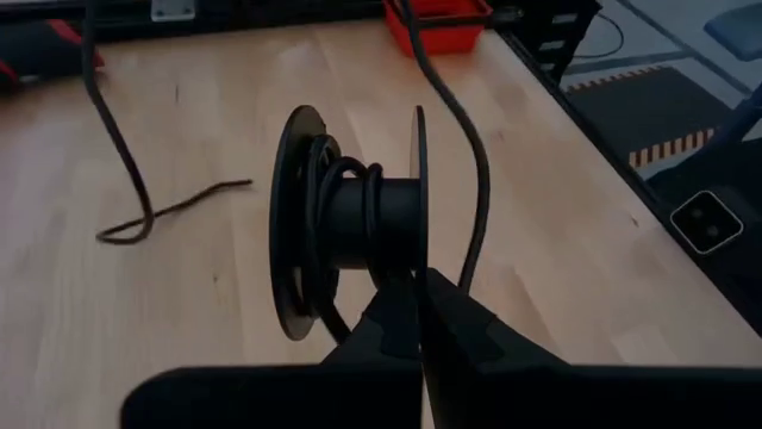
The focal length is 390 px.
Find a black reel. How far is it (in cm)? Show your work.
Location: (348, 221)
Edge pixels: (269, 224), (426, 224)
Size in the image = 426 - 269 = 157 px
Real size ≈ 4.2 cm
Depth = focal length × real size / size in the image = 390 × 4.2 / 157 = 10.4 cm
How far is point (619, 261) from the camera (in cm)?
32.8
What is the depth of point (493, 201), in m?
0.36
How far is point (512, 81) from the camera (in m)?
0.47
